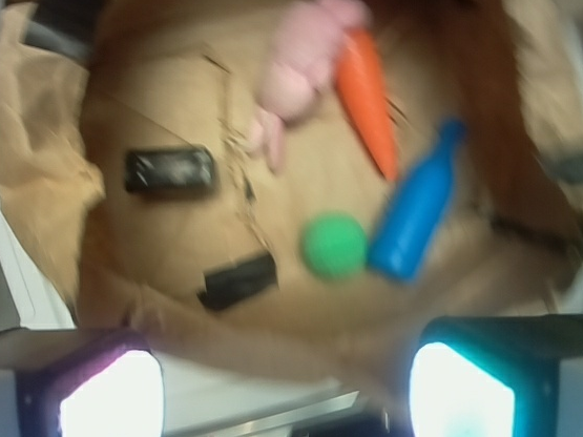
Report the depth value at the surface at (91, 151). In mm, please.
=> 207 millimeters
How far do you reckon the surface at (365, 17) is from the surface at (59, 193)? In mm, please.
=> 175 millimeters
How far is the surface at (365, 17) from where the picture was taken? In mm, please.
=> 190 millimeters
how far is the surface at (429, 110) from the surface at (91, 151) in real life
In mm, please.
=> 217 millimeters
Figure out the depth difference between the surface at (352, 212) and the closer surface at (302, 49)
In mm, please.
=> 52 millimeters
